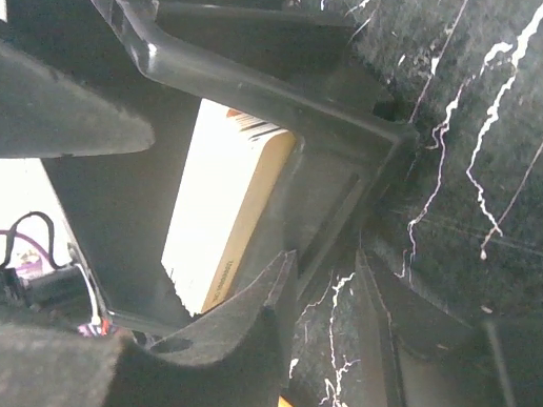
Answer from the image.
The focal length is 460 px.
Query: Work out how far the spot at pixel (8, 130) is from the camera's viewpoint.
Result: 18.7 cm, roughly.
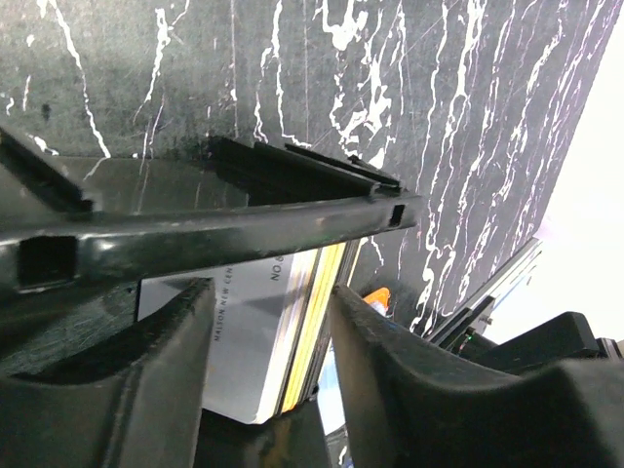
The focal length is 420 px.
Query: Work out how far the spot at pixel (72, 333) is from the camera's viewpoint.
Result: 14.1 cm, roughly.
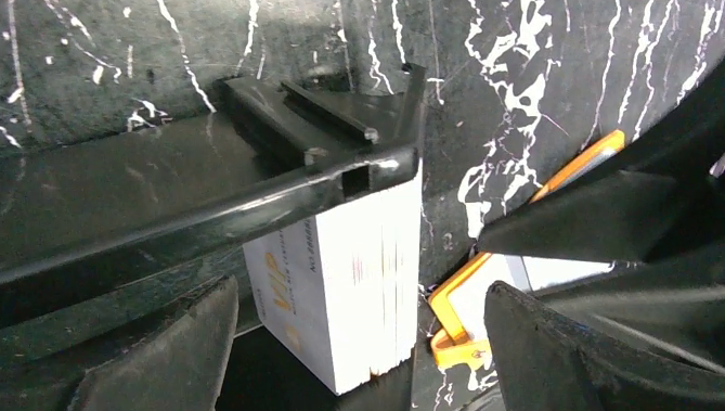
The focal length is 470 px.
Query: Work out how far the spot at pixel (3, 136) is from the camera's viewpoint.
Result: 13.0 cm, roughly.
